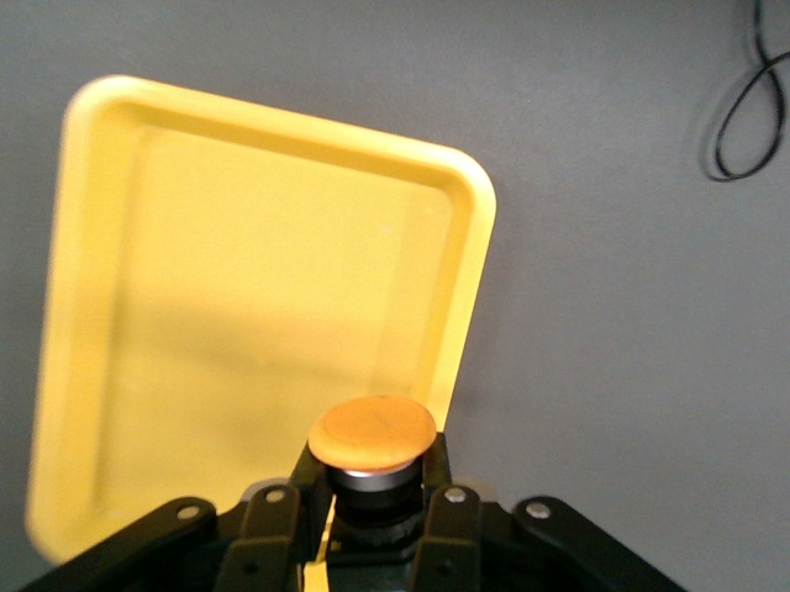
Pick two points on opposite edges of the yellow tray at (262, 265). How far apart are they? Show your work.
Actual size: about 26.6 cm
Edge pixels: (46, 314), (459, 356)
Size in pixels = sqrt((459 - 46)^2 + (356 - 314)^2) = 415 px
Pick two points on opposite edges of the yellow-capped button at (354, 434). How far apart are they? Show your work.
Actual size: about 3.8 cm
Edge pixels: (310, 434), (435, 434)
Size in pixels = 435 - 310 = 125 px
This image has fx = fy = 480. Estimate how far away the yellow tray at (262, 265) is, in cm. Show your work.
Depth = focal length * actual size / size in pixels = 480 * 26.6 / 415 = 30.8 cm
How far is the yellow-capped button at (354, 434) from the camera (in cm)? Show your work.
Depth = focal length * actual size / size in pixels = 480 * 3.8 / 125 = 14.6 cm
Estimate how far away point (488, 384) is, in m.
0.341
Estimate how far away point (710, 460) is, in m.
0.352
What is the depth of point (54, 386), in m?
0.312
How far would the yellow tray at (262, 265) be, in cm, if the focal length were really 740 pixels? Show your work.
Depth = focal length * actual size / size in pixels = 740 * 26.6 / 415 = 47.4 cm
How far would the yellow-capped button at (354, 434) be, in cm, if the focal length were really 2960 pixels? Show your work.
Depth = focal length * actual size / size in pixels = 2960 * 3.8 / 125 = 90.0 cm
